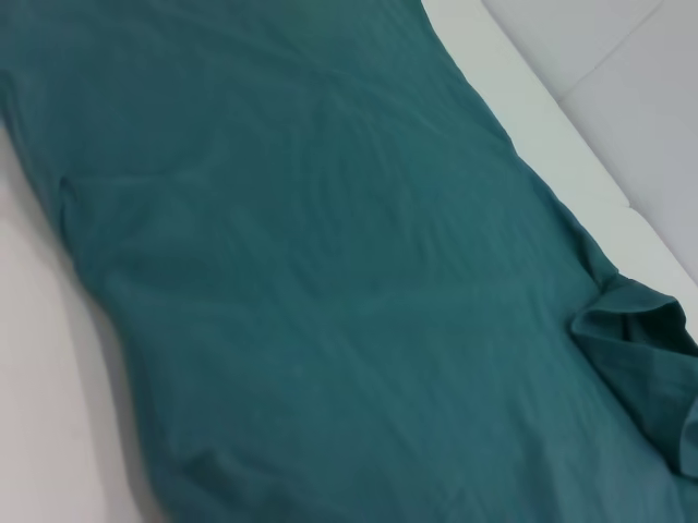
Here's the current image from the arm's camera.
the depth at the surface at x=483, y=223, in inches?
19.8 inches
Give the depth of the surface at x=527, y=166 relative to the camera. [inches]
25.7 inches
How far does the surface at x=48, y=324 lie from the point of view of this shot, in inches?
9.0 inches
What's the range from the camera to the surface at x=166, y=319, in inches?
9.9 inches
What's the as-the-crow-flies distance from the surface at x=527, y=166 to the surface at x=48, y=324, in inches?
20.6 inches
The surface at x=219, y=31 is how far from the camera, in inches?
16.9 inches
